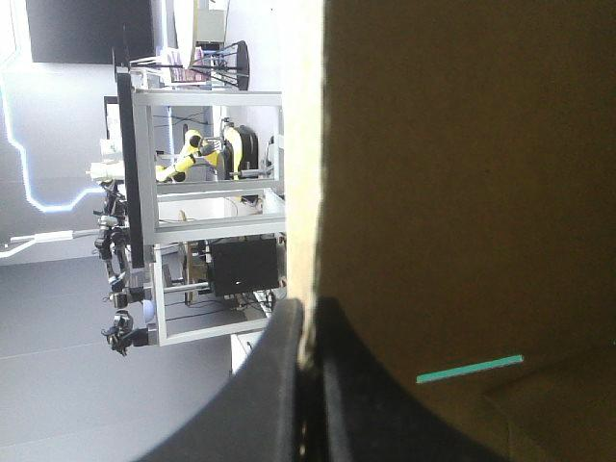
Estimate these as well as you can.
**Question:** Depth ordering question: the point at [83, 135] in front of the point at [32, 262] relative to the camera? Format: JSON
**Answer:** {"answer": false}

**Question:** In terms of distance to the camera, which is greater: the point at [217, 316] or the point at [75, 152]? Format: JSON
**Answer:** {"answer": "point at [75, 152]"}

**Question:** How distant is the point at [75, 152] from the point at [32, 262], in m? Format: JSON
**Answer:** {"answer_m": 0.61}

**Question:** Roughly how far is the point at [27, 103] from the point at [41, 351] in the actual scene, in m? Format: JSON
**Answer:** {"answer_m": 1.28}

